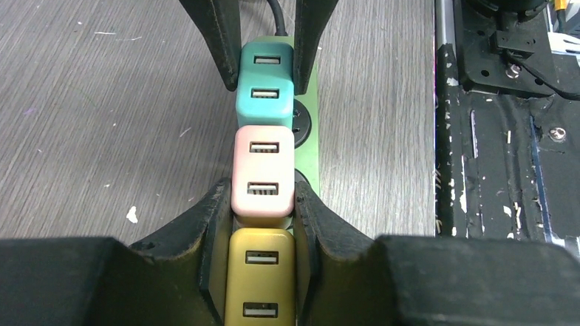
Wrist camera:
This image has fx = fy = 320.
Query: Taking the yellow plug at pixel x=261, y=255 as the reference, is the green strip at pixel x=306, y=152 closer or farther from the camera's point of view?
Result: farther
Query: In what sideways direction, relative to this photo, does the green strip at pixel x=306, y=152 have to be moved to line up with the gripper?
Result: left
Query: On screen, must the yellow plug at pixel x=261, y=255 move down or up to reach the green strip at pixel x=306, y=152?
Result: up
